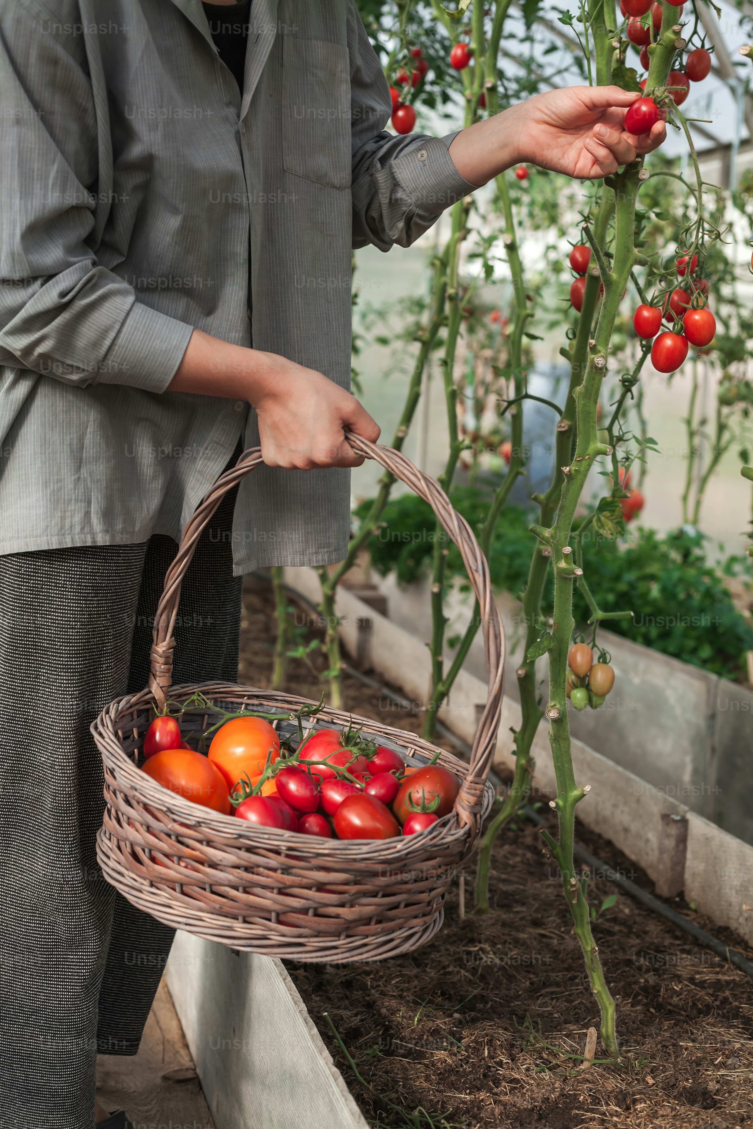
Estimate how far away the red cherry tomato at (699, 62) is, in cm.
117.5
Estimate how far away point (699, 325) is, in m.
1.156
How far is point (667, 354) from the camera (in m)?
1.158
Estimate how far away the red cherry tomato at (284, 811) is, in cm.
96.5
